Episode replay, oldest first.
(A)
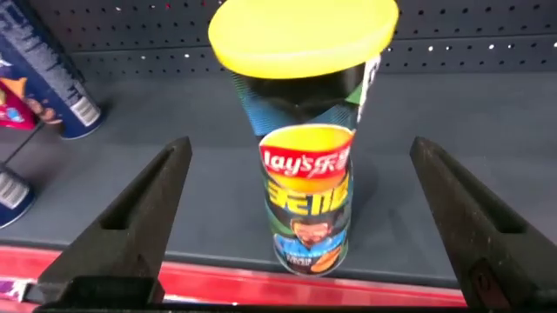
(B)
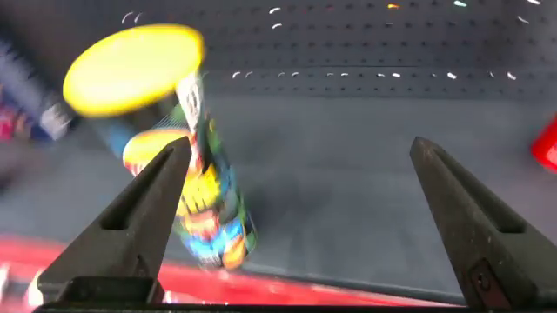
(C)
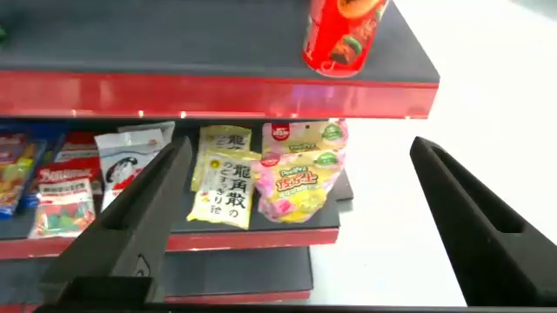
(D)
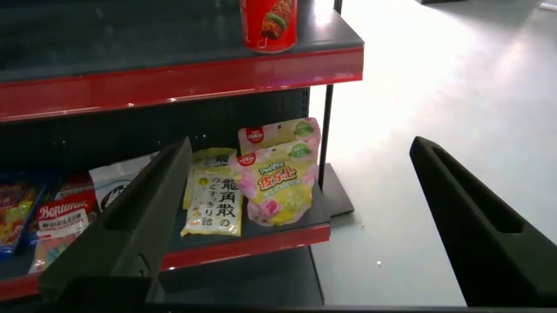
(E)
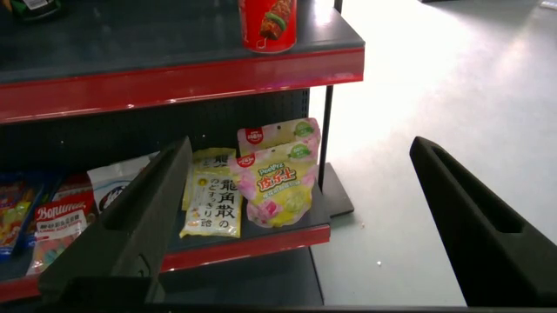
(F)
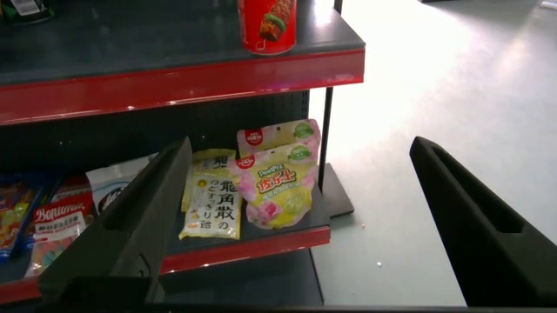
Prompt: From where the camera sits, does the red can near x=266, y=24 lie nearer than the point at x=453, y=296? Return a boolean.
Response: True

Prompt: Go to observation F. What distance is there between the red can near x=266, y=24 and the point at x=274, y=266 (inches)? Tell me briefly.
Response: 34.0 inches or so.

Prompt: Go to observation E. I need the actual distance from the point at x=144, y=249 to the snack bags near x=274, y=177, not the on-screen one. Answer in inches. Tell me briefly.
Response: Straight line: 19.2 inches.

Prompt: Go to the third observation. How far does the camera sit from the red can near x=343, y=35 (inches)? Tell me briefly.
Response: I'd estimate 9.7 inches.

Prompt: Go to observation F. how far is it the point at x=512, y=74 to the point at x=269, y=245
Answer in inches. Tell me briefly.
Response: Best guess: 95.0 inches.

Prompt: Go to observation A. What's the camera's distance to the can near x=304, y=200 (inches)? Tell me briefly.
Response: I'd estimate 5.9 inches.

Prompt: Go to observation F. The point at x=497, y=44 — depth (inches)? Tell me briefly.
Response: The camera is 93.7 inches from the point at x=497, y=44.

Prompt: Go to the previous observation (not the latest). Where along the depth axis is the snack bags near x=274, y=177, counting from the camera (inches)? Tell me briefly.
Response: About 22.4 inches from the camera.

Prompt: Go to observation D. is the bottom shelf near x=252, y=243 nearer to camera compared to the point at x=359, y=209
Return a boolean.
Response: True

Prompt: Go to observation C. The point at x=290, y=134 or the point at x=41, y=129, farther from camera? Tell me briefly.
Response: The point at x=41, y=129 is deeper.

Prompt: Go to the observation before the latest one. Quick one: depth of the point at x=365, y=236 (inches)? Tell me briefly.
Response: Looks like 49.0 inches.

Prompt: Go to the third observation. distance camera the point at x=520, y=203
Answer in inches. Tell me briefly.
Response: Looks like 56.9 inches.

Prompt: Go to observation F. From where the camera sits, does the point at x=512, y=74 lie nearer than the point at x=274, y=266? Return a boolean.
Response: False

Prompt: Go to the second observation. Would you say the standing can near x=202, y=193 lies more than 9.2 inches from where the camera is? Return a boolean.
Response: False

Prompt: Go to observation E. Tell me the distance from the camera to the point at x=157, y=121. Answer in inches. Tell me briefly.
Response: Approximately 28.5 inches.

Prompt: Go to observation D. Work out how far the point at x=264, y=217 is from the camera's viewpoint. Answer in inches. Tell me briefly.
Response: It's roughly 24.5 inches from the lens.

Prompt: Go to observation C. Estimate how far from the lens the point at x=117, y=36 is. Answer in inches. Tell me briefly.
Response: Looks like 11.4 inches.

